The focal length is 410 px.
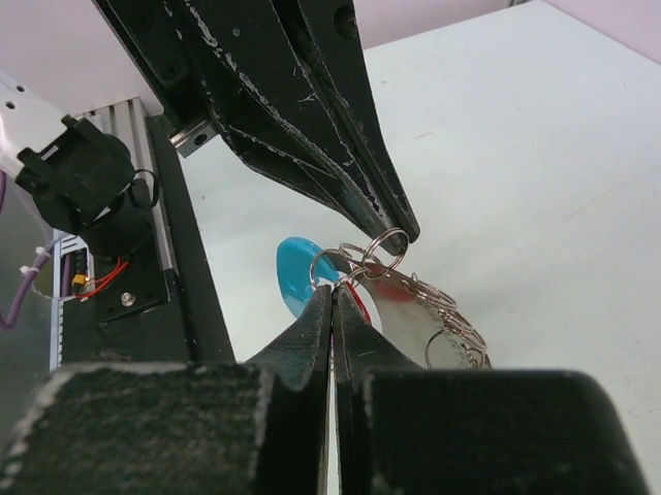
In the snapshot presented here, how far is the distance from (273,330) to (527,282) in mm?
252

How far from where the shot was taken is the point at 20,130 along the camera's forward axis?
1.061 ft

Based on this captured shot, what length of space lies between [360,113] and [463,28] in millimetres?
696

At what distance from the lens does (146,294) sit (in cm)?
40.9

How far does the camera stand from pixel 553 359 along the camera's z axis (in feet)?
1.138

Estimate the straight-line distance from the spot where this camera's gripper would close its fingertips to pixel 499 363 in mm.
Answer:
259

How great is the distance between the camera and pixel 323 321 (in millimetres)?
107

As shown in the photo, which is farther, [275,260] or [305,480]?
[275,260]

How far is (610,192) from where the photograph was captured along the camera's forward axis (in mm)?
453

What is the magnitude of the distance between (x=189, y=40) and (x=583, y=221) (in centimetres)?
44.1

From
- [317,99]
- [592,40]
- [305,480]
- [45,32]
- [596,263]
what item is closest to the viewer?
[305,480]

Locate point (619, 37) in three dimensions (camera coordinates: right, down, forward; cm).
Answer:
(45.0, -33.7, 63.3)

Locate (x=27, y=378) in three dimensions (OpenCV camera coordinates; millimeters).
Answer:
(-288, 121, 374)

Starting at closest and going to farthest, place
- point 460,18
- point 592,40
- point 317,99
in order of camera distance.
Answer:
1. point 317,99
2. point 592,40
3. point 460,18

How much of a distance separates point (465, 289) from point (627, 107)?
0.380 meters

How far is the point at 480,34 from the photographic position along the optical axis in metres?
0.680

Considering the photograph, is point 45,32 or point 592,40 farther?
point 592,40

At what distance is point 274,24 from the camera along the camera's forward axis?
10.8 cm

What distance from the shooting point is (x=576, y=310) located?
1.219ft

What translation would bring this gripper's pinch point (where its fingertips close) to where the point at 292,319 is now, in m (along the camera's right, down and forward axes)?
(-0.040, 0.050, 0.242)

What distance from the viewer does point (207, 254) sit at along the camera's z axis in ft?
1.471

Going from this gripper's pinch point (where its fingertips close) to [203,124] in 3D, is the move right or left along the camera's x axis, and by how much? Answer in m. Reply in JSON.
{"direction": "left", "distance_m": 0.051}

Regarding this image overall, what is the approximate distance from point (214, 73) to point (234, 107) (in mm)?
17

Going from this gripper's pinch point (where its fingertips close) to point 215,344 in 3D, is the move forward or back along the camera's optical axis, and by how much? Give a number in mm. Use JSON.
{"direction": "forward", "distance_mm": 236}

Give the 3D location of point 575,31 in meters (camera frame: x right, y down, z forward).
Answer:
(0.400, -0.363, 0.663)

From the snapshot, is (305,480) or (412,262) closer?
(305,480)

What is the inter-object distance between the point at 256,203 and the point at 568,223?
352 mm
